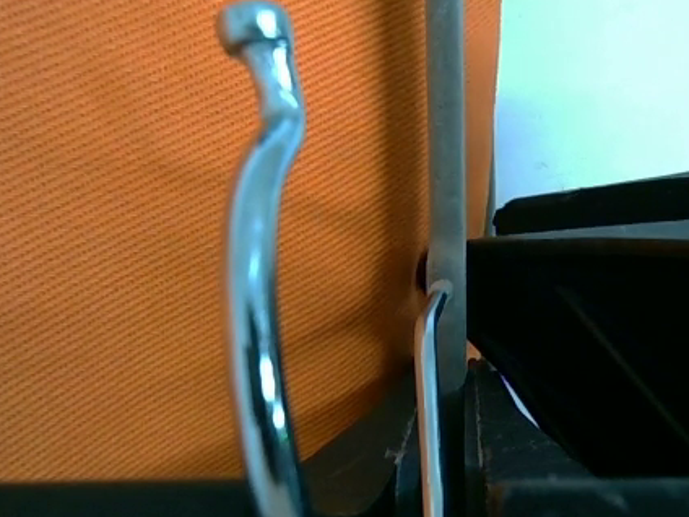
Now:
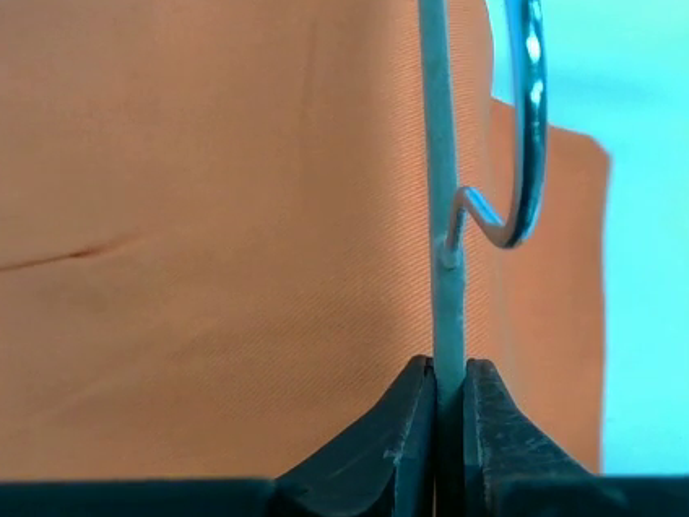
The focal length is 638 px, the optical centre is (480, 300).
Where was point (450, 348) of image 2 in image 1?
moved
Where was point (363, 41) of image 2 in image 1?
out of view
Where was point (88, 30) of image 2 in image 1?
out of view
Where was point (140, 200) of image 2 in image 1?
out of view
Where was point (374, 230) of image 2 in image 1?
out of view
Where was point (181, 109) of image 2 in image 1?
out of view
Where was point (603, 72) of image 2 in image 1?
out of view
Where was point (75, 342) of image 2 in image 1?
out of view
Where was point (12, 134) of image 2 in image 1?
out of view
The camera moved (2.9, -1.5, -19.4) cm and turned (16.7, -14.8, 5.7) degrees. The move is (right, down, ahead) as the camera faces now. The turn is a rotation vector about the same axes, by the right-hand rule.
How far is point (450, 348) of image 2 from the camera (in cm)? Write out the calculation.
Same point in image 1: it moved, so can't triangulate
Depth by eye ≈ 13.0 cm
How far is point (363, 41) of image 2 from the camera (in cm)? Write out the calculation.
Same point in image 1: out of view, so can't triangulate
Depth by eye ≈ 23.8 cm
